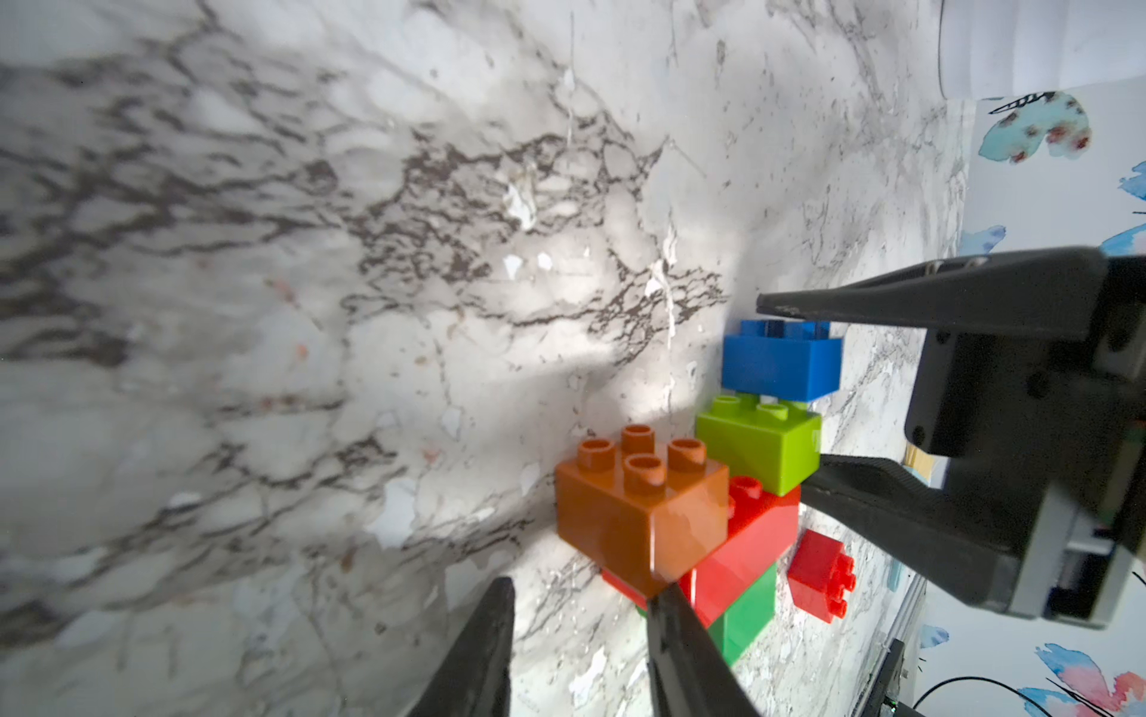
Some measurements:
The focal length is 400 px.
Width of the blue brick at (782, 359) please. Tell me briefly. In reality, the blue brick at (782, 359) is 2.6cm wide.
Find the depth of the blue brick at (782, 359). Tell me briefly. The blue brick at (782, 359) has a depth from the camera of 13.0cm.
